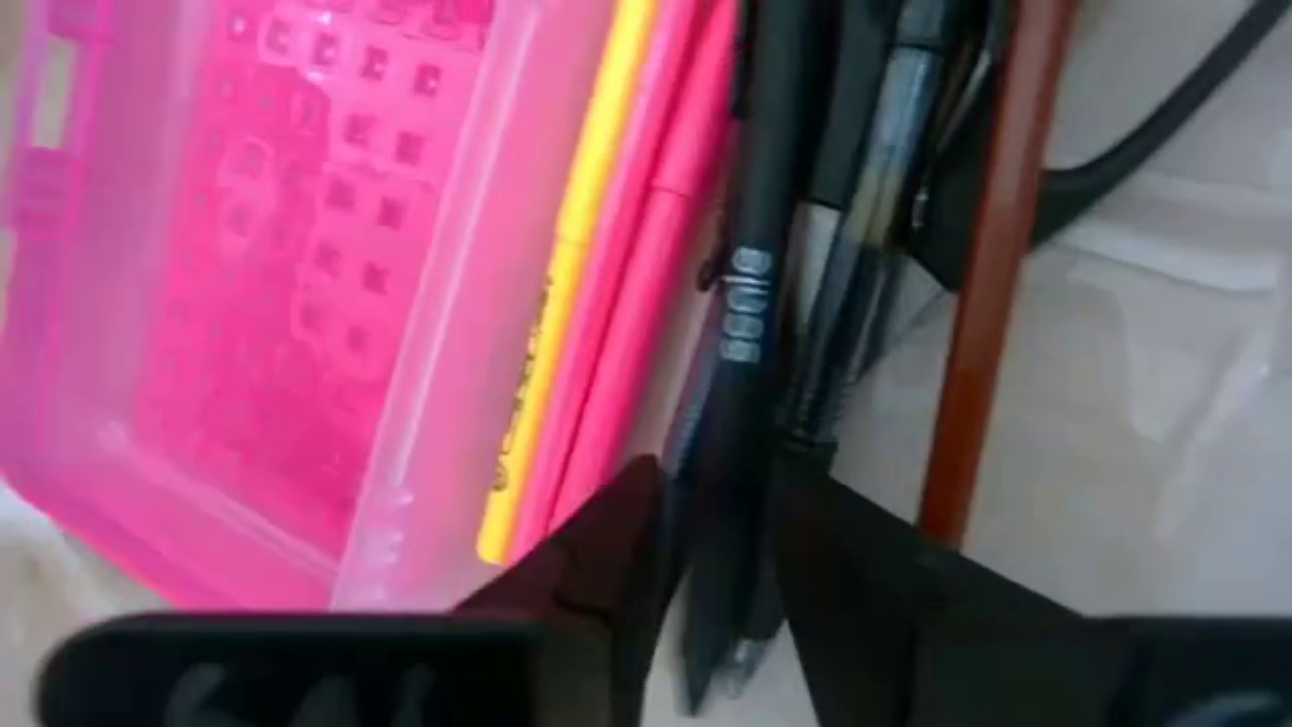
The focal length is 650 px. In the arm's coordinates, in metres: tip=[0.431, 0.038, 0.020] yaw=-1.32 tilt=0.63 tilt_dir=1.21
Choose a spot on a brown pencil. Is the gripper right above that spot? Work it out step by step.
Brown pencil: at (1000, 243)
Spot straight below the gripper: (714, 476)
Error right in the image ≈ 0.043 m
Error up in the image ≈ 0.034 m
Image right, in the arm's axes = (cos(yaw), sin(yaw)) = (cos(-1.32), sin(-1.32)) = (0.248, -0.969)
Image up, in the arm's axes = (-sin(yaw), cos(yaw)) = (0.969, 0.248)
Move = error right × image right + error up × image up = 0.043 × (0.248, -0.969) + 0.034 × (0.969, 0.248) = (0.044, -0.033) m
Target = tip + move = (0.431, 0.038) + (0.044, -0.033) = (0.475, 0.005) m
Distance to move = √(0.044² + (-0.033)²) = 0.055 m
Lined up (within 0.02 m)? 0.055 ≥ 0.02, so no
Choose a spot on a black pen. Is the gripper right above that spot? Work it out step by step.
Black pen: at (743, 303)
Spot straight below the gripper: (714, 476)
Error right in the image ≈ 0.008 m
Error up in the image ≈ 0.028 m
Image right, in the arm's axes = (cos(yaw), sin(yaw)) = (cos(-1.32), sin(-1.32)) = (0.248, -0.969)
Image up, in the arm's axes = (-sin(yaw), cos(yaw)) = (0.969, 0.248)
Move = error right × image right + error up × image up = 0.008 × (0.248, -0.969) + 0.028 × (0.969, 0.248) = (0.029, -0.001) m
Target = tip + move = (0.431, 0.038) + (0.029, -0.001) = (0.460, 0.037) m
Distance to move = √(0.029² + (-0.001)²) = 0.029 m
Lined up (within 0.02 m)? 0.029 ≥ 0.02, so no
